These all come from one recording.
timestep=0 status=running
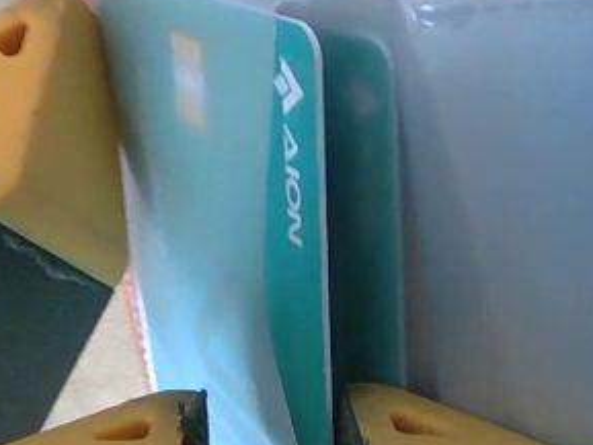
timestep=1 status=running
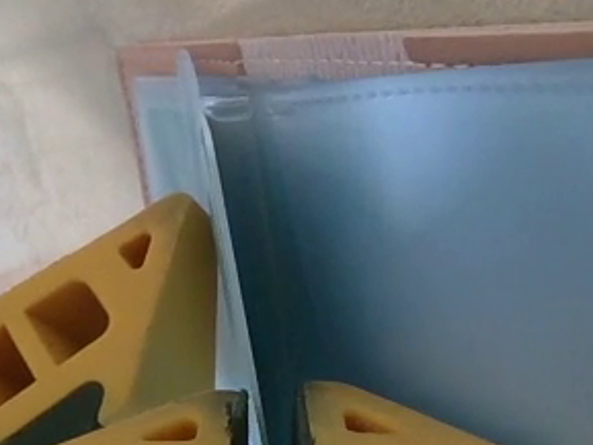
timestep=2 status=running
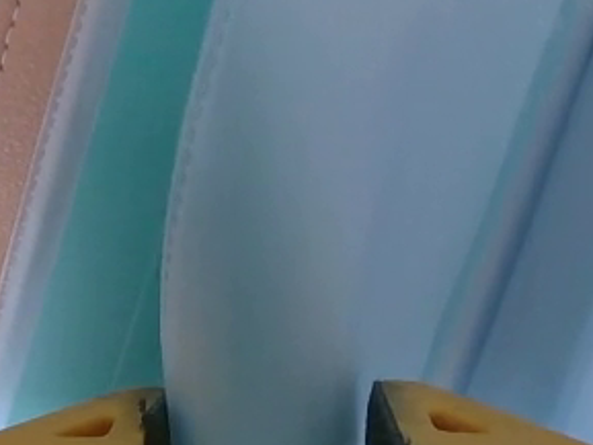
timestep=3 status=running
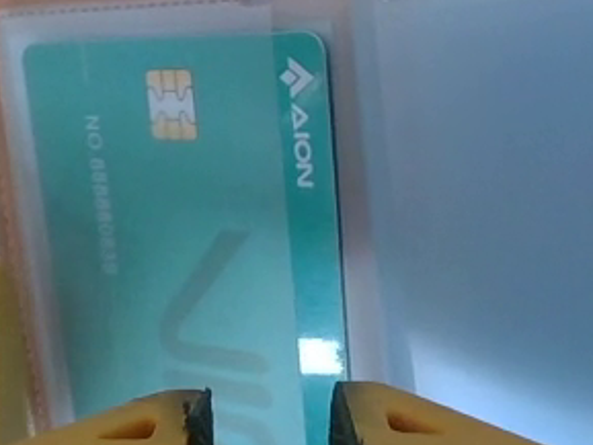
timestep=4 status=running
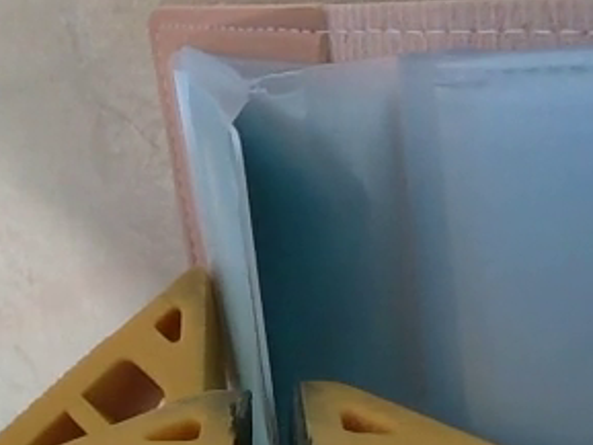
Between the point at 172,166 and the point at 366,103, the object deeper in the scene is the point at 172,166.
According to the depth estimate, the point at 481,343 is 3.9 inches from the camera.
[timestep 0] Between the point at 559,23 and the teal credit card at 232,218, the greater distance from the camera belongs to the teal credit card at 232,218.
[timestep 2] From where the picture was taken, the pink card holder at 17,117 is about 4.3 inches away.
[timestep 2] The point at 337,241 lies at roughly 3.7 inches from the camera.
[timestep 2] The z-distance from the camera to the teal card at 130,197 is 4.4 inches.
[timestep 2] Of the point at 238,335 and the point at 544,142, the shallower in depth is the point at 238,335.
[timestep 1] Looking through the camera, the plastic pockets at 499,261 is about 3.0 inches away.
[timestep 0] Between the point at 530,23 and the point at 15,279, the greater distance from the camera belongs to the point at 15,279.
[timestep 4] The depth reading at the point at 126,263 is 7.6 inches.
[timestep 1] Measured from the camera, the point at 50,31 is 8.8 inches away.
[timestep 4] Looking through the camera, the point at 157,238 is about 6.9 inches away.
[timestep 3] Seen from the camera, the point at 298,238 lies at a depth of 4.7 inches.
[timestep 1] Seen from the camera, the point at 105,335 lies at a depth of 4.6 inches.
